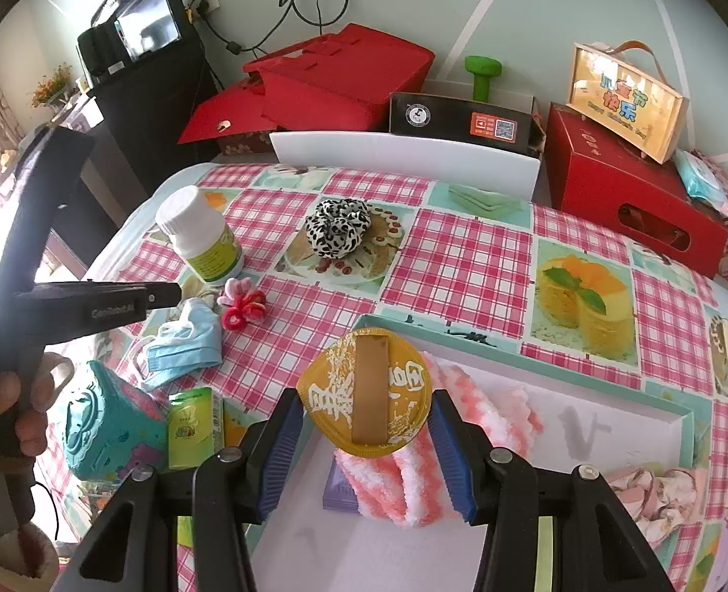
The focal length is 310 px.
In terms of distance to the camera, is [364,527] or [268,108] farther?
[268,108]

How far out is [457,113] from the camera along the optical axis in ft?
1.045

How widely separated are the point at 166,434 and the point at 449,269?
28.0 centimetres

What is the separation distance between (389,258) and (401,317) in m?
0.065

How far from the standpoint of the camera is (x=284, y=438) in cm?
8.9

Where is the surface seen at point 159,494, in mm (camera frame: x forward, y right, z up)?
(56, -54, -51)

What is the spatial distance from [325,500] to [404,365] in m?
0.120

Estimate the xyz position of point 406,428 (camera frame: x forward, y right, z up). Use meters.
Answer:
(0.104, 0.016, -0.048)

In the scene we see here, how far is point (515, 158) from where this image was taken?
0.315 metres

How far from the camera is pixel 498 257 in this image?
0.876ft

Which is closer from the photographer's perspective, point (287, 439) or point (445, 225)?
point (287, 439)

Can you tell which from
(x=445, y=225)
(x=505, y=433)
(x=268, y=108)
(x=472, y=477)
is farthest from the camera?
(x=268, y=108)

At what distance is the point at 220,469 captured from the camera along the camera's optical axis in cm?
6.6

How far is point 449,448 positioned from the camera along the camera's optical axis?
85 mm

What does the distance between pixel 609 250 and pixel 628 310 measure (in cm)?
7.5

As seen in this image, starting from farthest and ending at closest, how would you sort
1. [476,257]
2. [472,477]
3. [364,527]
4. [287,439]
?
[476,257] > [364,527] > [287,439] > [472,477]

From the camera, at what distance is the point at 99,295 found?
101 mm

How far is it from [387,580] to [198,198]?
32.3 centimetres

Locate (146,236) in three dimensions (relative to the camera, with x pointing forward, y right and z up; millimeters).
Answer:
(377, -327, 95)

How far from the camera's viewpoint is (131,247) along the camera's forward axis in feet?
1.221

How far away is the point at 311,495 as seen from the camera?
17.2 centimetres

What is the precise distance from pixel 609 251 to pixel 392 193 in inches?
9.95

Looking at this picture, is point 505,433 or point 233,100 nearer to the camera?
point 505,433
